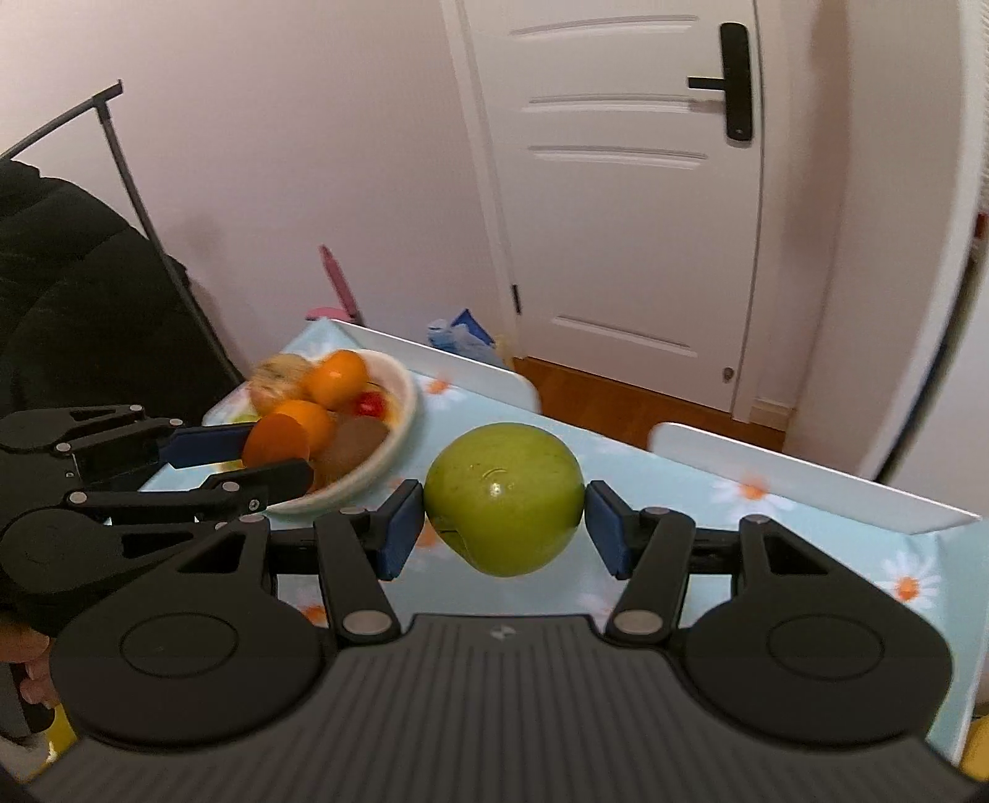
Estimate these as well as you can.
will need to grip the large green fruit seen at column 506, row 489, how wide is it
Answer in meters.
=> Probably around 0.046 m.
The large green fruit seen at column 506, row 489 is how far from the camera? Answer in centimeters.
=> It's 12.1 cm away.
